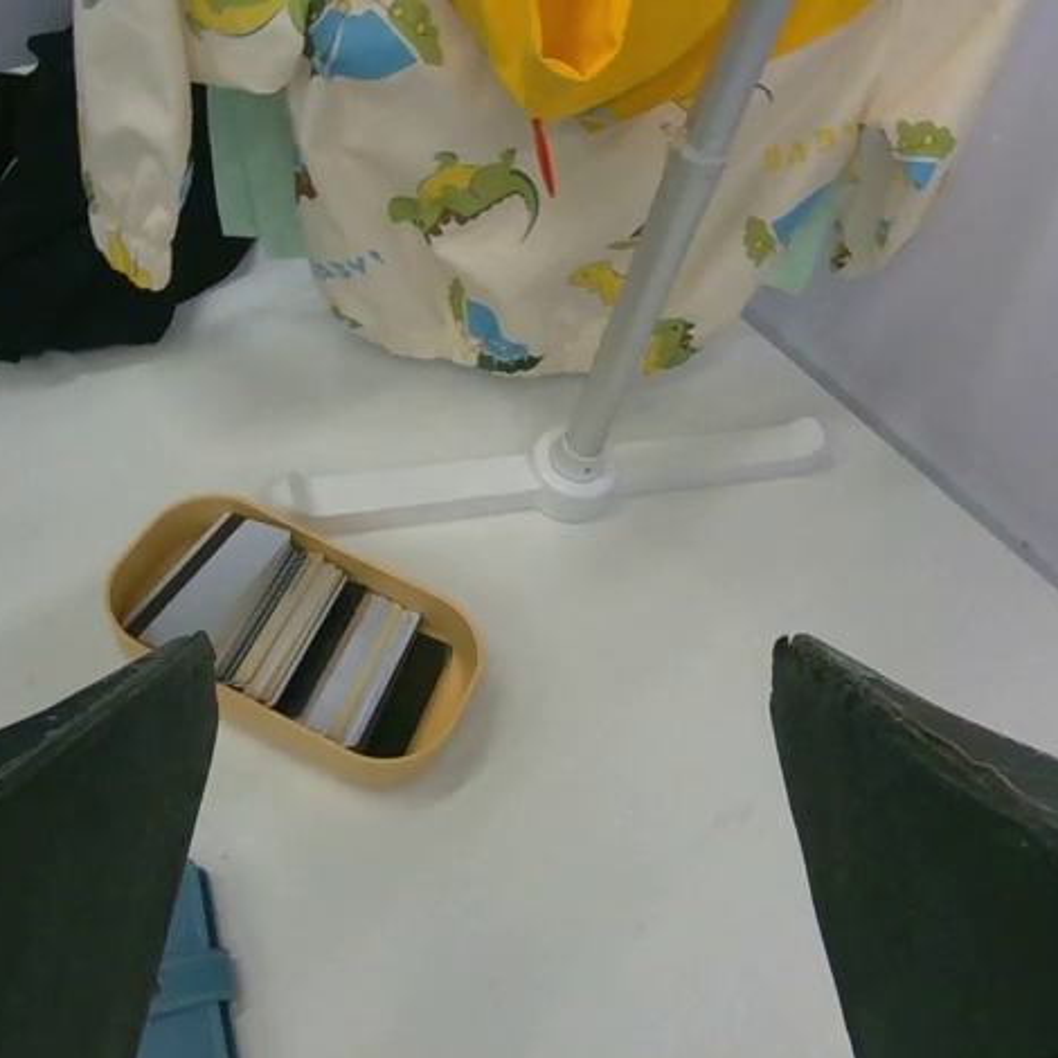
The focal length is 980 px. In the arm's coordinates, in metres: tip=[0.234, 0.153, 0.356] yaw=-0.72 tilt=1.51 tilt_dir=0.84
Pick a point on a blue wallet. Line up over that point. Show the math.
Blue wallet: at (199, 957)
Going straight down, the gripper lands at: (355, 1035)
Offset right in the image ≈ -0.069 m
Offset up in the image ≈ 0.024 m
Image right, in the arm's axes = (cos(yaw), sin(yaw)) = (cos(-0.72), sin(-0.72)) = (0.752, -0.659)
Image up, in the arm's axes = (-sin(yaw), cos(yaw)) = (0.659, 0.752)
Move = offset right × image right + offset up × image up = -0.069 × (0.752, -0.659) + 0.024 × (0.659, 0.752) = (-0.036, 0.064) m
Target = tip + move = (0.234, 0.153) + (-0.036, 0.064) = (0.198, 0.217) m
Length of the move = √((-0.036)² + 0.064²) = 0.073 m
Lined up before moving (within 0.02 m)? 0.073 ≥ 0.02, so no
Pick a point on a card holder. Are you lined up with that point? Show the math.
Card holder: at (178, 527)
Going straight down, the gripper lands at: (355, 1035)
Offset right in the image ≈ -0.116 m
Offset up in the image ≈ 0.236 m
Image right, in the arm's axes = (cos(yaw), sin(yaw)) = (cos(-0.72), sin(-0.72)) = (0.752, -0.659)
Image up, in the arm's axes = (-sin(yaw), cos(yaw)) = (0.659, 0.752)
Move = offset right × image right + offset up × image up = -0.116 × (0.752, -0.659) + 0.236 × (0.659, 0.752) = (0.068, 0.254) m
Target = tip + move = (0.234, 0.153) + (0.068, 0.254) = (0.302, 0.407) m
Length of the move = √(0.068² + 0.254²) = 0.263 m
Lined up (within 0.02 m)? 0.263 ≥ 0.02, so no
